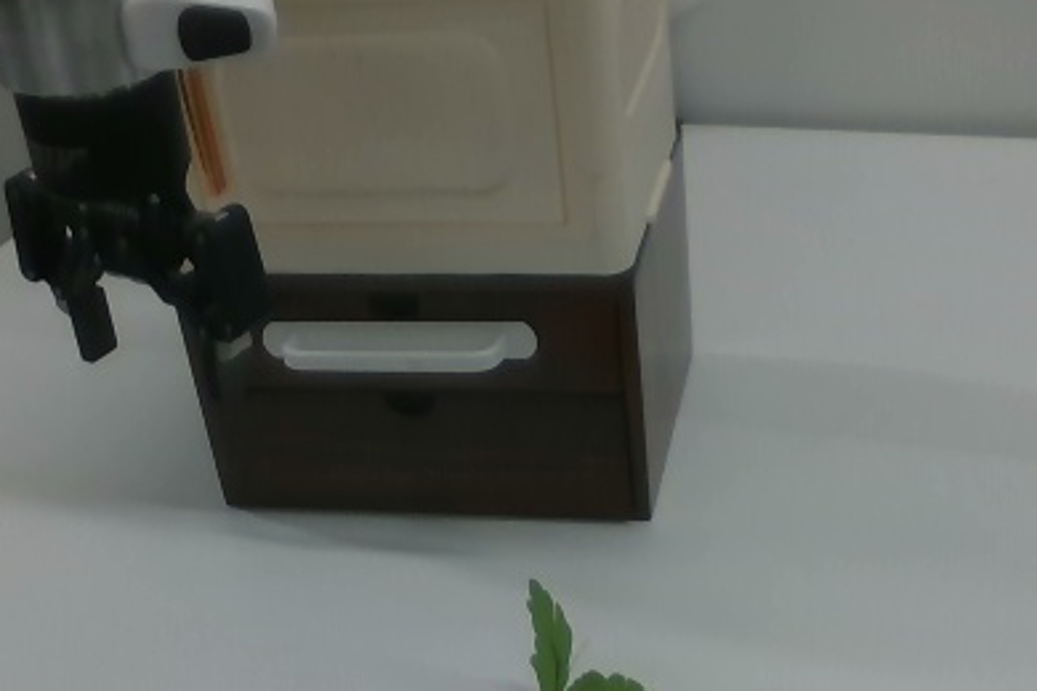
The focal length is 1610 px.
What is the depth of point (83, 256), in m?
0.804
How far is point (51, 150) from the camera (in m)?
0.743
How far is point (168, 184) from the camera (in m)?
0.762
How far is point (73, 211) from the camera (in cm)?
80.0
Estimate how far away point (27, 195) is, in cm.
81.4
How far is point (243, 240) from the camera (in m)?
0.767
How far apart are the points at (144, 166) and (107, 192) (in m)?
0.021
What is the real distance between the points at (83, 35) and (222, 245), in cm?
11.3
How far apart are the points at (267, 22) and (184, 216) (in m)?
0.101
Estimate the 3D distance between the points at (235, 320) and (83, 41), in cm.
14.6
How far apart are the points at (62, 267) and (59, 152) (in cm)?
9.0
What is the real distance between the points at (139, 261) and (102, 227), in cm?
3.0
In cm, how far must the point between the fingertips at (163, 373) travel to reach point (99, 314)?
4.9
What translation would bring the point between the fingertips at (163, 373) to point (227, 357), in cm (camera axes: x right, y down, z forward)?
4.0, -0.5, -4.8
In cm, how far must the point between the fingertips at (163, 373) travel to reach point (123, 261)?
7.3
